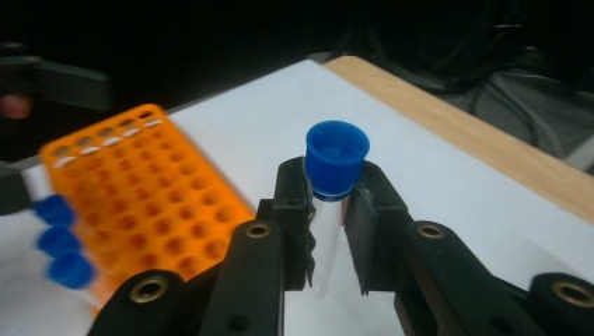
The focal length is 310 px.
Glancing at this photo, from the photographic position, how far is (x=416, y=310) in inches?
2.66

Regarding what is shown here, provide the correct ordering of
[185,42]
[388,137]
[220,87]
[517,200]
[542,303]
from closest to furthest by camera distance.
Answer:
[542,303] < [517,200] < [388,137] < [185,42] < [220,87]

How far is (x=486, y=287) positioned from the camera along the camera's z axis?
0.053 m

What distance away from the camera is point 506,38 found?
1.483 meters

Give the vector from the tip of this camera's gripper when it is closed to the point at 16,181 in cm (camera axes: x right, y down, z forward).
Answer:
(-12.5, -0.1, 1.3)

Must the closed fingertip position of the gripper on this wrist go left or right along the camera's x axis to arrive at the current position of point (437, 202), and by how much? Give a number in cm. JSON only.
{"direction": "right", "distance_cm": 13.4}

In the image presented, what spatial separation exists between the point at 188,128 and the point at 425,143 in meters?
0.303

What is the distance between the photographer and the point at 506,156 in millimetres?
376

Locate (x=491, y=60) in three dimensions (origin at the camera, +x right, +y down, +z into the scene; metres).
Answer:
(0.983, -0.541, 1.529)

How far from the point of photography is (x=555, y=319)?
0.051m

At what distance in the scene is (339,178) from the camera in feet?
0.262

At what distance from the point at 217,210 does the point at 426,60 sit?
141.2cm

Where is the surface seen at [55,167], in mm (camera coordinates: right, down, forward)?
(-232, 0, 290)

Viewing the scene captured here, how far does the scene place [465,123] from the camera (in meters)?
0.422

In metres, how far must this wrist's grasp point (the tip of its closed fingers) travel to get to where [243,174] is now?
0.242

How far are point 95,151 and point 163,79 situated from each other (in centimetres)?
85.6

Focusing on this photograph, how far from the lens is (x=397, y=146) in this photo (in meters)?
0.367

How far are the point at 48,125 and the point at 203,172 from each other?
924 mm

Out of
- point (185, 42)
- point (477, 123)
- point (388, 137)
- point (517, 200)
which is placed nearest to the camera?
point (517, 200)

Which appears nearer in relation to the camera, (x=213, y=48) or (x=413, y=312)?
(x=413, y=312)

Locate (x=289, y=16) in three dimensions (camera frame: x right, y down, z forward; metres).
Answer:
(-0.030, -0.629, 1.259)

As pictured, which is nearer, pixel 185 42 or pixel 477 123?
pixel 477 123

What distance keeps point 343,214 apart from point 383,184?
1.7cm

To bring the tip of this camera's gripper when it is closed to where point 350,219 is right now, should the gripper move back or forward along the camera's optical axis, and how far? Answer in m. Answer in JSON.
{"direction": "back", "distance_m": 0.020}

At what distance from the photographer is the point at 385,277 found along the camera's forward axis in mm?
81

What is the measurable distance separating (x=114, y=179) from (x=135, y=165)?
0.022 meters
